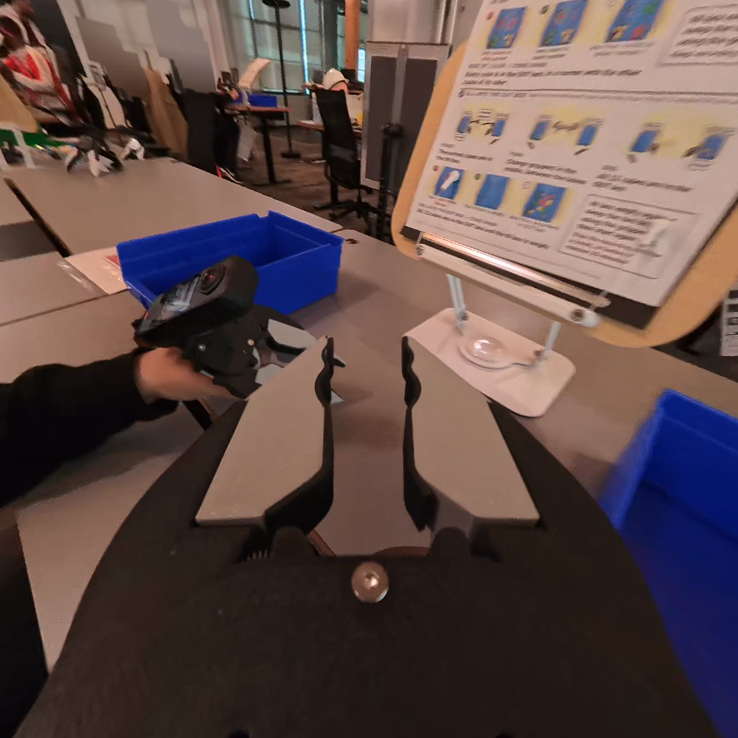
How far off is the instruction sheet at [531, 231] from the grey tabletop at [379, 431] in millimetres?
Best guess: 268 mm.

How far from the camera would you say the spot at pixel [512, 391] is in millimetres?
Maybe 418 mm.

how far is the spot at pixel [294, 242] from the spot at pixel [512, 391] in real life
I need it in millimetres.
Straight line: 487 mm.

Estimate, in the real 3D scene, the distance from the spot at pixel [117, 444] to the spot at pixel [4, 73]. I need it in millimetres.
About 5151 mm apart.

depth of the instruction sheet at [531, 231]
I need it in millimetres.
Close to 319 mm.

So which is further, the grey tabletop at [379, 431] or the spot at pixel [4, 73]?
The spot at pixel [4, 73] is deeper.

